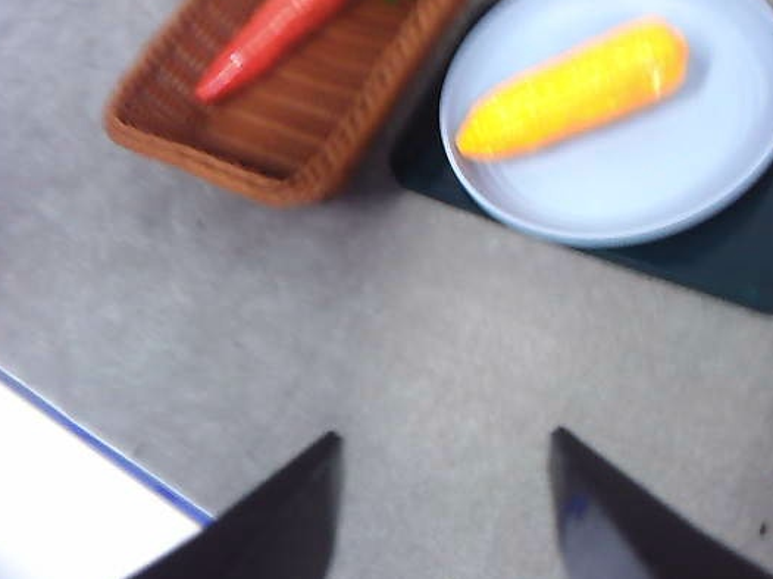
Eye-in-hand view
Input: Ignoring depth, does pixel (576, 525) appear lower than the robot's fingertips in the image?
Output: yes
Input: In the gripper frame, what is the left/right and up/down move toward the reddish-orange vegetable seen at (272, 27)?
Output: left by 11.8 cm, up by 7.6 cm
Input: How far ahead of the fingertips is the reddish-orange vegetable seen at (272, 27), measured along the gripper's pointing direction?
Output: about 39.2 cm
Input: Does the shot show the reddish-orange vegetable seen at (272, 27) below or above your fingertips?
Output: above
